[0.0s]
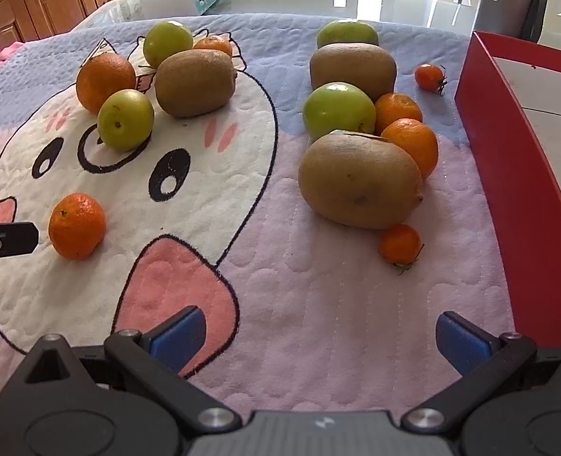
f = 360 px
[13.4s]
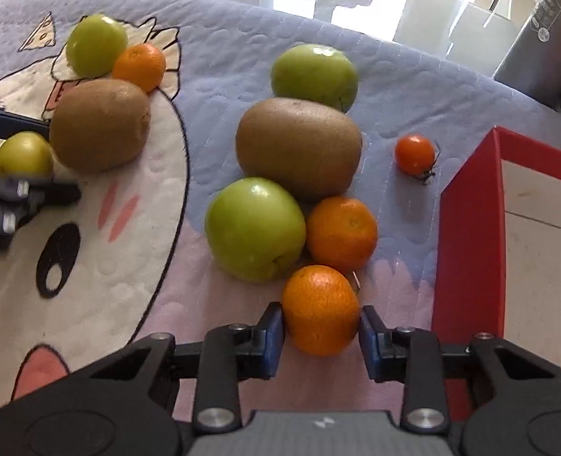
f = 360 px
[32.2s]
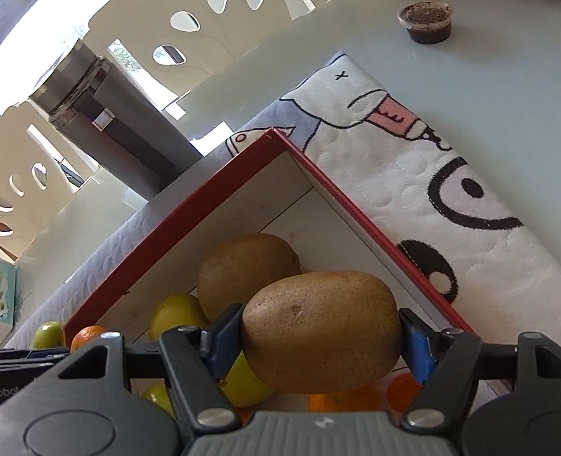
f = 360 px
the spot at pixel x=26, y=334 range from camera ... 37.1 cm
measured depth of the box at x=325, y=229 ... 24.0 cm
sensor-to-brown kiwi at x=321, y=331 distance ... 10.8 cm
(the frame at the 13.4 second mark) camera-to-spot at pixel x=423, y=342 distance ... 8.5 cm
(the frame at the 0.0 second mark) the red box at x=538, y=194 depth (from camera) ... 13.9 cm
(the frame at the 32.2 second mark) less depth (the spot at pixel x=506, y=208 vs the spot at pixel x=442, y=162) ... The spot at pixel x=506, y=208
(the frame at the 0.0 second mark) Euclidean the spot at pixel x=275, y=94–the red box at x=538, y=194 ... 21.0 cm
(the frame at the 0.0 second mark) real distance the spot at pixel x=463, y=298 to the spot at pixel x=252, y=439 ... 15.6 cm
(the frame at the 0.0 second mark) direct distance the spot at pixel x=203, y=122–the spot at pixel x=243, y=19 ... 17.3 cm
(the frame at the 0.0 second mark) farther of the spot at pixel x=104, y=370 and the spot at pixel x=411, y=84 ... The spot at pixel x=411, y=84
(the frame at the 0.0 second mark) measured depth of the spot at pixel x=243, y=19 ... 34.8 cm
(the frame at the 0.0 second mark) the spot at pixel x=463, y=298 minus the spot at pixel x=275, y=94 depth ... -10.8 cm
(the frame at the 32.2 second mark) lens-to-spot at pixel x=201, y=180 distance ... 31.0 cm
